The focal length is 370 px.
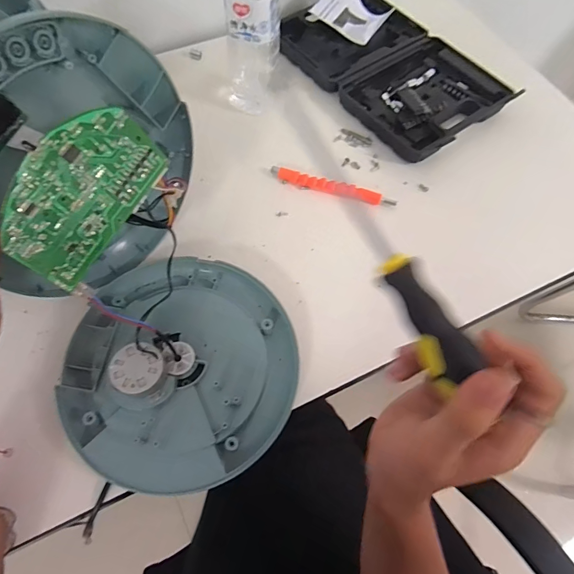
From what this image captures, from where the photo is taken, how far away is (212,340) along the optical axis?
0.392 metres

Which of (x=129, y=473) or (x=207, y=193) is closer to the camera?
(x=129, y=473)

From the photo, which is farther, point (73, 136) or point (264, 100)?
point (264, 100)

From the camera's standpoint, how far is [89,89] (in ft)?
1.069

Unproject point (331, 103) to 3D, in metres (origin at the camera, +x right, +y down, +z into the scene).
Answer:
(0.065, -0.274, 0.576)

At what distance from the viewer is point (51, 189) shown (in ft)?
0.897

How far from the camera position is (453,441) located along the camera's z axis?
0.202 m

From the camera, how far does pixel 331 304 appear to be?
17.28 inches

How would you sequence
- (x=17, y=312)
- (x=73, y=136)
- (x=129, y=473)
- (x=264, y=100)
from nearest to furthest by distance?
(x=73, y=136) → (x=129, y=473) → (x=17, y=312) → (x=264, y=100)

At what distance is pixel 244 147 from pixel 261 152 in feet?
0.093

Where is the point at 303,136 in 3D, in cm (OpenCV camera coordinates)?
(2.3, -21.8, 55.7)

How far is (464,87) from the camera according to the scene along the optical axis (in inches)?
23.55

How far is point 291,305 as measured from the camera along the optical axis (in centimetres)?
44.0

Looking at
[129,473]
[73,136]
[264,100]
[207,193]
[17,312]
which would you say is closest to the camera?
[73,136]

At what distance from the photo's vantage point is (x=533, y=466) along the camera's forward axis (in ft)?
3.790

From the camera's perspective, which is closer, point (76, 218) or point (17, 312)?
point (76, 218)

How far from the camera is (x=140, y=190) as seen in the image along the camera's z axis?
325 mm

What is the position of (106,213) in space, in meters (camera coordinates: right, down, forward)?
(-0.149, -0.061, 0.305)

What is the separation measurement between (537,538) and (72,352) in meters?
0.569

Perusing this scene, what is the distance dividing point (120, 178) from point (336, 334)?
0.875ft

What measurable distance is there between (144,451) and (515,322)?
124.0cm

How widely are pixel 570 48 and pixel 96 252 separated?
4.885 feet

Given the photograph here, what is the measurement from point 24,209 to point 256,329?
0.233 meters
